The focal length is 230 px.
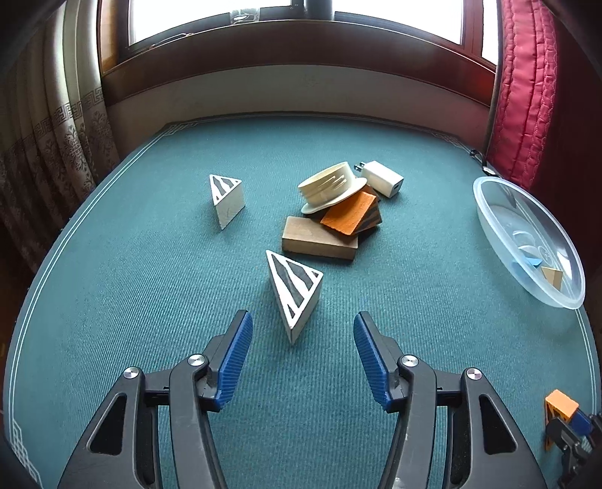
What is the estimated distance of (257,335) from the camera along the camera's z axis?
14.2cm

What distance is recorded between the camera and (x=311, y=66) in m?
0.38

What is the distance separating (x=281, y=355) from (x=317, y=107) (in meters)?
0.51

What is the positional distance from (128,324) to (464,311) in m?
0.27

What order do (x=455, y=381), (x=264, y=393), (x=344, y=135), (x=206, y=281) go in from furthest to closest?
(x=344, y=135)
(x=206, y=281)
(x=264, y=393)
(x=455, y=381)

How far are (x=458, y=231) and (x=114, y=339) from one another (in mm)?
338

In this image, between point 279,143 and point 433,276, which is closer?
point 433,276

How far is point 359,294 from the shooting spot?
0.535 feet

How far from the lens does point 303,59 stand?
0.36m

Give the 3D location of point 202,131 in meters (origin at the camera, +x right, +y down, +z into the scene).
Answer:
(-0.196, -0.246, 0.386)

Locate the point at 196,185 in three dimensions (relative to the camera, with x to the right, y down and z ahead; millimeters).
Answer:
(-129, -86, 256)

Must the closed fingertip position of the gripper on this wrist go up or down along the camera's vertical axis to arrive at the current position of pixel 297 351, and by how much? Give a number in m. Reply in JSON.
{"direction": "down", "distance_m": 0.025}

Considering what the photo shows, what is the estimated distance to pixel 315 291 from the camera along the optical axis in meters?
0.13

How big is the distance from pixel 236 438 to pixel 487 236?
0.979ft

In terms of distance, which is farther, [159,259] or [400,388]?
[159,259]

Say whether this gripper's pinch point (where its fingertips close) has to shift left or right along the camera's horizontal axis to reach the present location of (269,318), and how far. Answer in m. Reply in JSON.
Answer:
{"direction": "left", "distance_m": 0.020}

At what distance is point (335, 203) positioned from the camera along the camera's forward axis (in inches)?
7.02

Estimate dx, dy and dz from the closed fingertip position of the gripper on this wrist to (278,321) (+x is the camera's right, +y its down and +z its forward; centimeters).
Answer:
(-1.5, 0.9, 1.8)

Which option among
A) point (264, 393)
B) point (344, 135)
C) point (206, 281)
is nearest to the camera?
point (264, 393)

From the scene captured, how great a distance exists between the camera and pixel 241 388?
4.65 inches

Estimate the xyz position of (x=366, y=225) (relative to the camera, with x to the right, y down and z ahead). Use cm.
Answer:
(5.4, -2.4, 18.3)

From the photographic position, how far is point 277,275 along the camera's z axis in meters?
0.14

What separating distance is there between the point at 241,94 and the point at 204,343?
1.691 ft

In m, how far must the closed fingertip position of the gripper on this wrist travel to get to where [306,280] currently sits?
0.02

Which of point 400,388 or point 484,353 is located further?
point 484,353

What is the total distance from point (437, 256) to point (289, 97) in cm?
45.7

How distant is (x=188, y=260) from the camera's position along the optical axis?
0.591 feet
